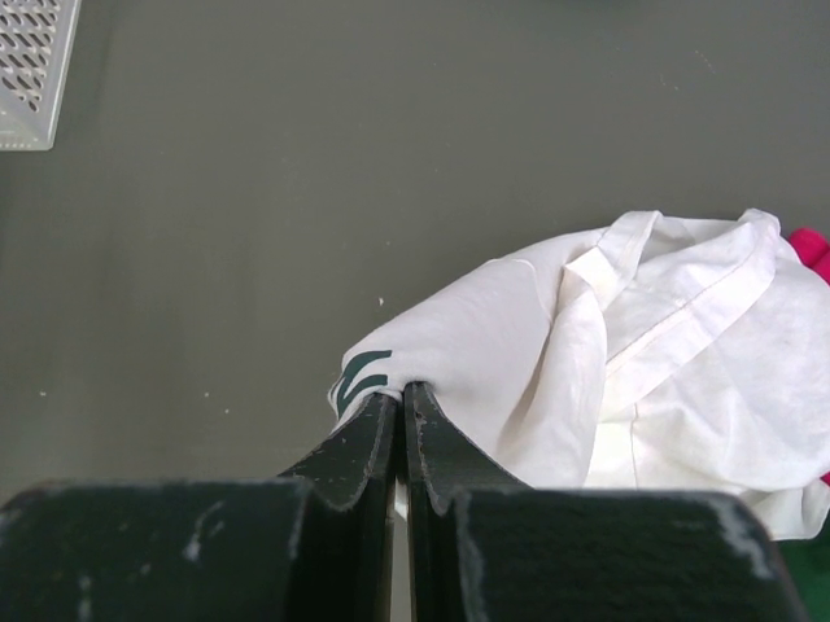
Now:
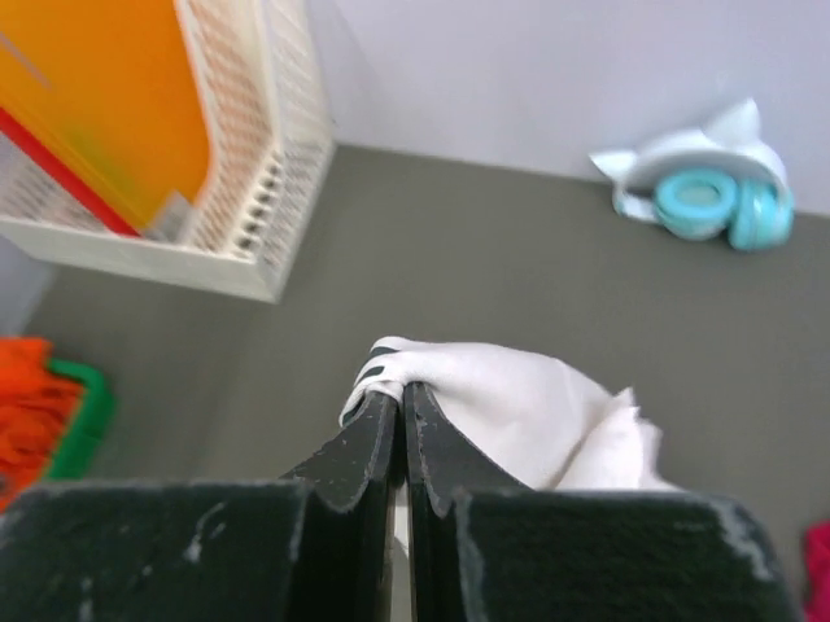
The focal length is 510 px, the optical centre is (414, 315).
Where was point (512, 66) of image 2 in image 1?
out of view
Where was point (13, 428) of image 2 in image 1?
out of view
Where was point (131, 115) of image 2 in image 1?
out of view
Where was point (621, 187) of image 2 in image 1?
out of view
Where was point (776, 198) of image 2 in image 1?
out of view
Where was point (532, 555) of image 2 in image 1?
on the gripper
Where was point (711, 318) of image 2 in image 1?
[590, 72]
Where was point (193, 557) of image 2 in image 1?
on the gripper
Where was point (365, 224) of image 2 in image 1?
[152, 34]
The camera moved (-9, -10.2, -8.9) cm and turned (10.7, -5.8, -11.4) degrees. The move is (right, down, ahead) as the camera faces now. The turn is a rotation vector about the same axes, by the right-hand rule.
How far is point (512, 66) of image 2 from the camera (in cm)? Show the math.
In image 1: out of view, so can't triangulate
Estimated depth ≈ 54.2 cm
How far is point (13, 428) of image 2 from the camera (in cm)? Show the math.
In image 1: out of view, so can't triangulate
Estimated depth ≈ 44.9 cm
